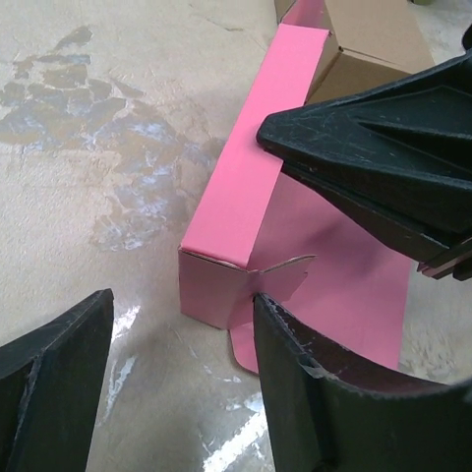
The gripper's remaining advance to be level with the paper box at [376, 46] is 8.1 inches.
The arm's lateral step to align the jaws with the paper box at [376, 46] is 5.3 inches right.
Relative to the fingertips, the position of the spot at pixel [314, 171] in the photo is higher.
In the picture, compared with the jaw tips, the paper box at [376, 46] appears higher.
